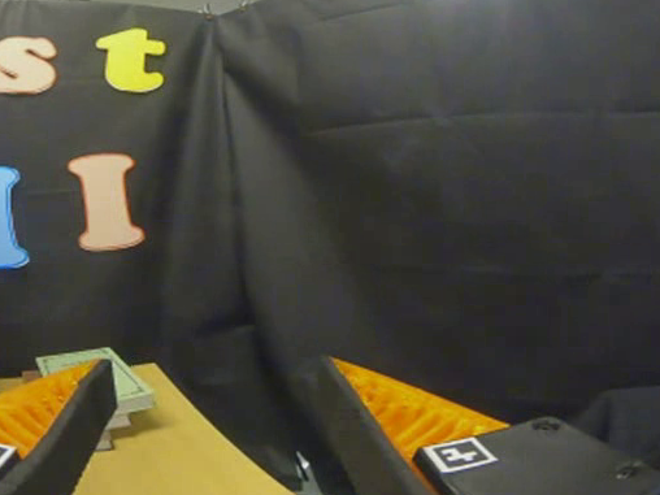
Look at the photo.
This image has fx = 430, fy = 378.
Between point column 439, row 177 and point column 195, row 248, the one more in the foreground is point column 439, row 177.
Point column 96, row 90 lies at roughly 85.6 centimetres from the camera.
Relative to the camera, point column 247, row 63 sits at a depth of 95.6 centimetres.
Point column 286, row 18 has a depth from the camera of 86.4 centimetres.
The camera depth at point column 134, row 7 is 89.6 centimetres.
Point column 134, row 7 and point column 239, row 65 are 36.0 centimetres apart.
